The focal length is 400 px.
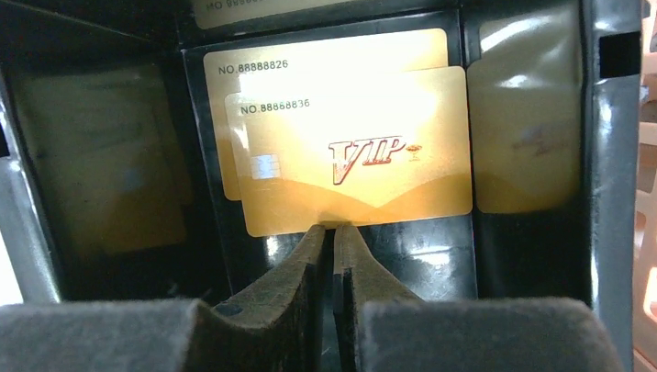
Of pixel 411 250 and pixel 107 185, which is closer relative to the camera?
pixel 107 185

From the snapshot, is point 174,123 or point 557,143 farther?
point 174,123

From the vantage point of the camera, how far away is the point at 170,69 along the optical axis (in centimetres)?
13.6

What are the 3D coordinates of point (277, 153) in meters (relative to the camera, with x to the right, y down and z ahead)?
(-0.018, -0.012, 0.145)

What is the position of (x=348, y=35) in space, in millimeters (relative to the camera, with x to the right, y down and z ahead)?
(7, -53, 138)

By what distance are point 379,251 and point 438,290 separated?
30 millimetres

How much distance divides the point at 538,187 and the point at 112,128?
0.372 ft

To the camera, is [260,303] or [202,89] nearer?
[260,303]

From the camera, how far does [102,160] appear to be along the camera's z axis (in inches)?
4.14

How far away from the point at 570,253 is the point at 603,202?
0.051 feet

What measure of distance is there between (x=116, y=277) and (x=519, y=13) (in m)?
0.121

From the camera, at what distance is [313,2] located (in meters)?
0.121

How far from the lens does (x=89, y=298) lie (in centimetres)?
9.8

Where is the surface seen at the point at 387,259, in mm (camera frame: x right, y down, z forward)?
(23, 28, 154)

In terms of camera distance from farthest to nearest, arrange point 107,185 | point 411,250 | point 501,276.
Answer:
point 411,250 > point 501,276 > point 107,185

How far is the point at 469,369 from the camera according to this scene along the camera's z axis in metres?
0.030

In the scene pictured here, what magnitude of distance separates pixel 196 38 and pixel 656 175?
0.148 m

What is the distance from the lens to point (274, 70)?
0.140m

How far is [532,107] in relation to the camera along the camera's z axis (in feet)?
0.308

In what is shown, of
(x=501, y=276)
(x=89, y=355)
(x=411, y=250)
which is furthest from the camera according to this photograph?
(x=411, y=250)

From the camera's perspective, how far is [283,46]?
0.138 metres

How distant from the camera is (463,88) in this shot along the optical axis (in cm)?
13.6

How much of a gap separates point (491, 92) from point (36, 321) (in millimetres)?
118
